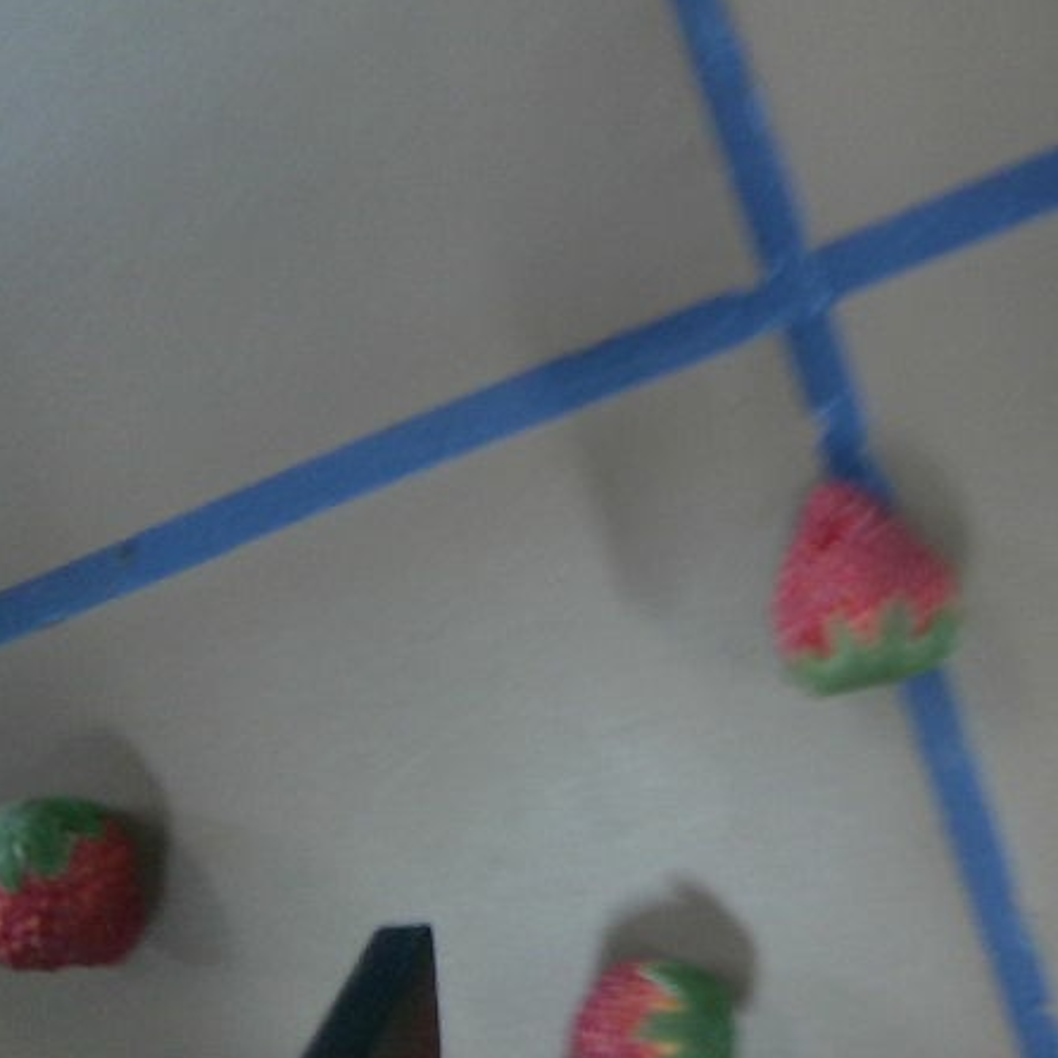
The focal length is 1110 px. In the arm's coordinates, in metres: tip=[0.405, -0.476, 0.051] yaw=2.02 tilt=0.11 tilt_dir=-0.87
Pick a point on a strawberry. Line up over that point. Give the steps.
Strawberry: at (46, 871)
Going straight down, the gripper lands at: (776, 808)
Error right in the image ≈ -0.139 m
Error up in the image ≈ -0.007 m
Image right, in the arm's axes = (cos(yaw), sin(yaw)) = (cos(2.02), sin(2.02)) = (-0.434, 0.901)
Image up, in the arm's axes = (-sin(yaw), cos(yaw)) = (-0.901, -0.434)
Move = error right × image right + error up × image up = -0.139 × (-0.434, 0.901) + (-0.007) × (-0.901, -0.434) = (0.067, -0.122) m
New position = tip + move = (0.405, -0.476) + (0.067, -0.122) = (0.472, -0.598) m
Length of the move = √(0.067² + (-0.122)²) = 0.139 m
Lined up before moving (within 0.02 m)? 0.139 ≥ 0.02, so no
